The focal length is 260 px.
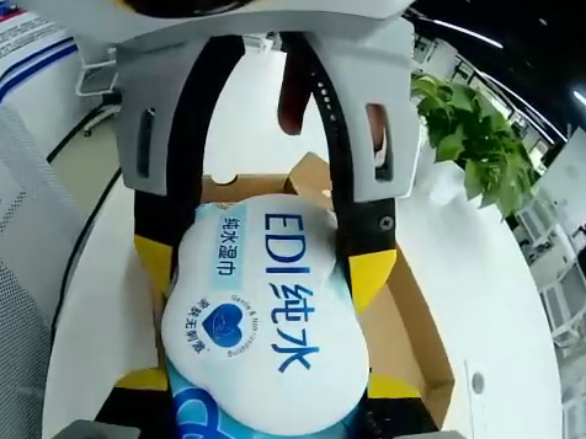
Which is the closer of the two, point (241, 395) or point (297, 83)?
point (241, 395)

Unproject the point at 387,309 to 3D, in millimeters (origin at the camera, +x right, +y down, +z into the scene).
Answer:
(119, 108, 295)

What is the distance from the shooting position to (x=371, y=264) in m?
0.099

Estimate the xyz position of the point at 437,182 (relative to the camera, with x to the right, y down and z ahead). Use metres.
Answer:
(0.342, -0.095, 0.546)

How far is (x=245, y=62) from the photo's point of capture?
0.933 metres

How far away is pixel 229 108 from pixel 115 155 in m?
1.345

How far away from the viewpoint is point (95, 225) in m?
0.269

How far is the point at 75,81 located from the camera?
3.997 feet

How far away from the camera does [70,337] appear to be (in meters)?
0.172

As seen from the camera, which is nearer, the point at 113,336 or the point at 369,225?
the point at 369,225

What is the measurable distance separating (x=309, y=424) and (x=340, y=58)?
0.350ft

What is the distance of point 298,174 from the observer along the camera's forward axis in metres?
0.305

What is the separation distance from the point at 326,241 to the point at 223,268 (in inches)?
1.80

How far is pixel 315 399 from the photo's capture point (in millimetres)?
66

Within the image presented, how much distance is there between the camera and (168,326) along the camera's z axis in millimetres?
79

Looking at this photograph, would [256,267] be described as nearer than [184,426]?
No

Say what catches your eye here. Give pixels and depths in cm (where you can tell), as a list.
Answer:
- white table (500, 341)
- open cardboard shoe box (408, 328): 29.1 cm
